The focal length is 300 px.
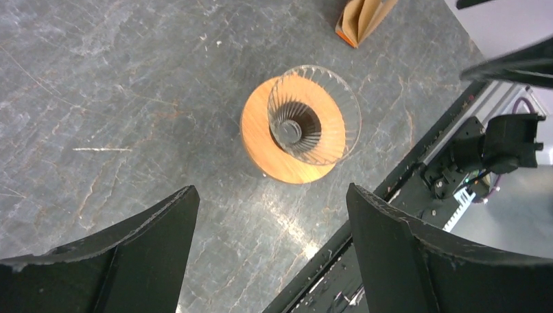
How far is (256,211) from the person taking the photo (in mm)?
441

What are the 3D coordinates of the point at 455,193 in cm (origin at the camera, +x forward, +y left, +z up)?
(56.8, -34.5, -7.2)

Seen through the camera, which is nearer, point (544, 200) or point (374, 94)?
point (374, 94)

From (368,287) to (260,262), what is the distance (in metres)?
0.334

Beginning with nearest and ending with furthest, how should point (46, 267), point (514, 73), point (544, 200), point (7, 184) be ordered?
point (46, 267) → point (514, 73) → point (7, 184) → point (544, 200)

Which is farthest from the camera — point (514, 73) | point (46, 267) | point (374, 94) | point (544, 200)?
point (544, 200)

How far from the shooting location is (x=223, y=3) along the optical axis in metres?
0.478

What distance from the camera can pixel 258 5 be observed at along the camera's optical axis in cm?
49.8

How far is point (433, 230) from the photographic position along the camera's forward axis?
3.53 inches

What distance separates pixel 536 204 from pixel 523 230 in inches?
2.95

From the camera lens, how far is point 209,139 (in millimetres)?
436

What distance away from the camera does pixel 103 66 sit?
1.326 ft

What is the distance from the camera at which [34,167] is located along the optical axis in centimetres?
36.1

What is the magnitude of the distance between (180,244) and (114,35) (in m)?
0.409

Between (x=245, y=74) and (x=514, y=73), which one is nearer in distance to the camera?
(x=514, y=73)

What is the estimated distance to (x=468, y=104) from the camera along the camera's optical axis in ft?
2.057

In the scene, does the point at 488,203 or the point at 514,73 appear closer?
the point at 514,73

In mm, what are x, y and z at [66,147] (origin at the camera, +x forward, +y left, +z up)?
(375, 269, 11)

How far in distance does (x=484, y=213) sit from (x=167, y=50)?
0.650 metres

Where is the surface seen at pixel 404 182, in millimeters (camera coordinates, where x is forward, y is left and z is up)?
(536, -231, -48)

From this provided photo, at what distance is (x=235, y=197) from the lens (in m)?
0.435

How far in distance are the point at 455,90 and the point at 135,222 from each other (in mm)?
691

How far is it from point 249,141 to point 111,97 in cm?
23.1
